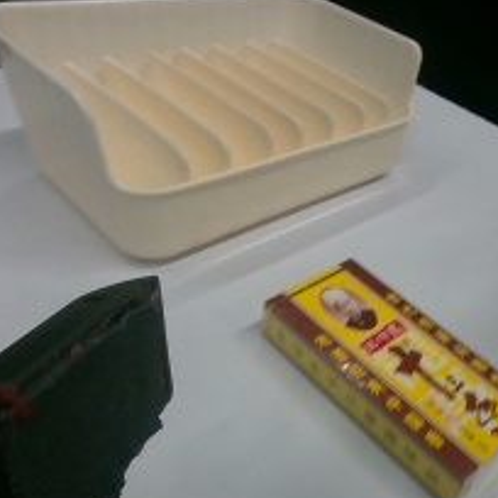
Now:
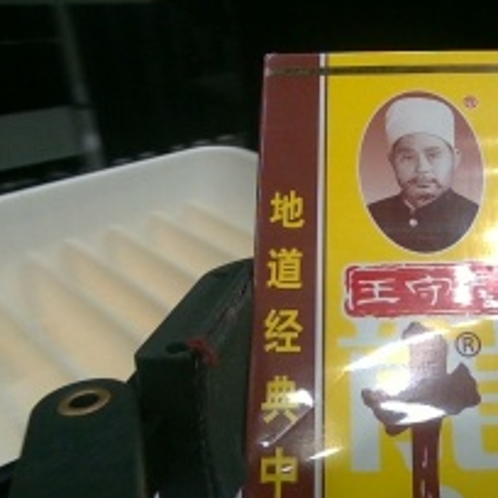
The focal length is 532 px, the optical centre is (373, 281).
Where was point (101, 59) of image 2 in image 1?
out of view
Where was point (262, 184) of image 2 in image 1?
moved
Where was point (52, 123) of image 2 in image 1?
out of view
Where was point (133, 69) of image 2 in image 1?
out of view
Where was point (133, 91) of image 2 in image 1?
out of view
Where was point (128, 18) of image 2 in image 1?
out of view
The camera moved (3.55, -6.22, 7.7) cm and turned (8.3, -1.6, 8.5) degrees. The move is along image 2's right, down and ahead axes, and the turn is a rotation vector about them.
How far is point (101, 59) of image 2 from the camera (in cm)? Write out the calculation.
In image 1: out of view, so can't triangulate
Depth ≈ 204.2 cm
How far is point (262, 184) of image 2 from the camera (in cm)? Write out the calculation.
In image 1: it moved, so can't triangulate
Depth ≈ 8.6 cm
